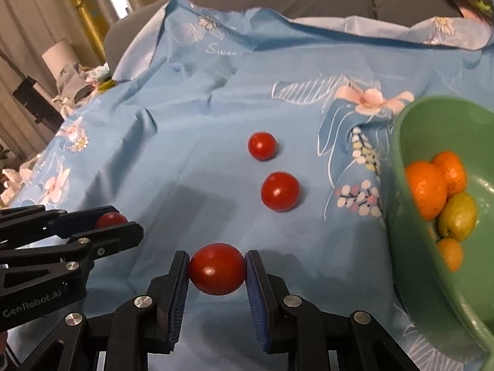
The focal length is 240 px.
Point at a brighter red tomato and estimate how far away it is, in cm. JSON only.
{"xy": [217, 269], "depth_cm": 10.5}
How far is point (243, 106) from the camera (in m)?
0.278
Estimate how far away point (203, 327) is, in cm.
13.9
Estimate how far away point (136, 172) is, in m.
0.280
